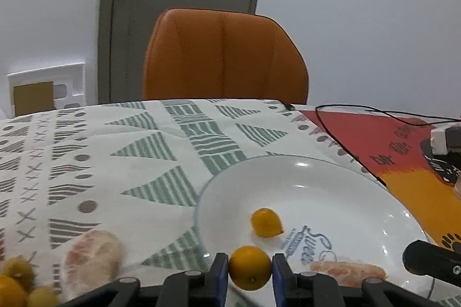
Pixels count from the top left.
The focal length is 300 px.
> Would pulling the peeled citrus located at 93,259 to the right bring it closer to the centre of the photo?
yes
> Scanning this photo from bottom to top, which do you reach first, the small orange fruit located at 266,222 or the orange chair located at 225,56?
the small orange fruit
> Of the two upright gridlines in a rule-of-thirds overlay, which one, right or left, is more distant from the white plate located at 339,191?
left
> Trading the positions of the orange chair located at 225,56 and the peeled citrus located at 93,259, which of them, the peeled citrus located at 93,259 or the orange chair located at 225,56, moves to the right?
the peeled citrus
